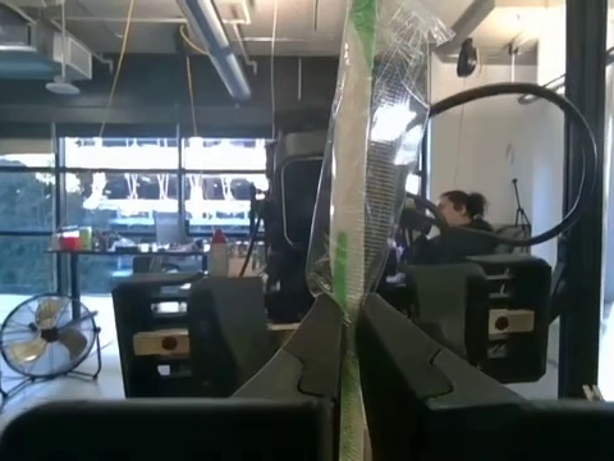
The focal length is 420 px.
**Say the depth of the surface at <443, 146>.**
4.23 m

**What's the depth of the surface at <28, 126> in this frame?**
4.26 m

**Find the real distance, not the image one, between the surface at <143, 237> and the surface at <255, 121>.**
1.61 m

